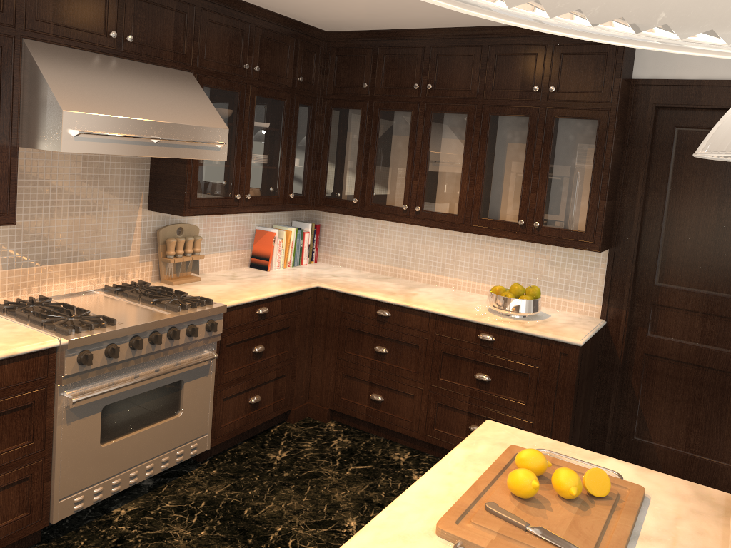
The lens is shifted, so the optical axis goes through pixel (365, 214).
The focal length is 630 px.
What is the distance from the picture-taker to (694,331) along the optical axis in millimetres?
3619

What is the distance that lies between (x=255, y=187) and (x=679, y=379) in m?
2.78

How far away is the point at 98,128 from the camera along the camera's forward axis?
2642mm

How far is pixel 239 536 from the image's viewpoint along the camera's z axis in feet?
9.38

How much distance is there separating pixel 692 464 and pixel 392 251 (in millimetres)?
2240

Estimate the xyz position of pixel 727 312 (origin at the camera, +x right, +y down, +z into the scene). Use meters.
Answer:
(2.02, 0.55, 3.52)

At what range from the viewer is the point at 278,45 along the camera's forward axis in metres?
4.00

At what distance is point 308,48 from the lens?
425 cm

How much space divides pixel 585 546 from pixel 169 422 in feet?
7.52

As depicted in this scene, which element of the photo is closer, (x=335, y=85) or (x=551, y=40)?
(x=551, y=40)

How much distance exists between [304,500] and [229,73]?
2.37 m

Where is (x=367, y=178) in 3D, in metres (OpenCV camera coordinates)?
(0.01, -0.25, 4.27)

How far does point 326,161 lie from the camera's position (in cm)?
444

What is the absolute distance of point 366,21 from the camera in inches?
155

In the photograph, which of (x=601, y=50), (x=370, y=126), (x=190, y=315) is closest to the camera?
(x=190, y=315)

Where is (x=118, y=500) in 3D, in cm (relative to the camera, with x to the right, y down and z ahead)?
(-120, 139, 306)

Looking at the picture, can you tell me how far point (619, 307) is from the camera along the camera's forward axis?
12.2 feet

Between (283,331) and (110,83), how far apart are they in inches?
71.5

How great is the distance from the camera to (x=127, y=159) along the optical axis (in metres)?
3.49

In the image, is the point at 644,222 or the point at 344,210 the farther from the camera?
the point at 344,210

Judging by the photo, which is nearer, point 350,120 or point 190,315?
point 190,315

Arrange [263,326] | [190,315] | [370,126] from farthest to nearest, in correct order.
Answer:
[370,126], [263,326], [190,315]

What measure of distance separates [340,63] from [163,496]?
2.86 m
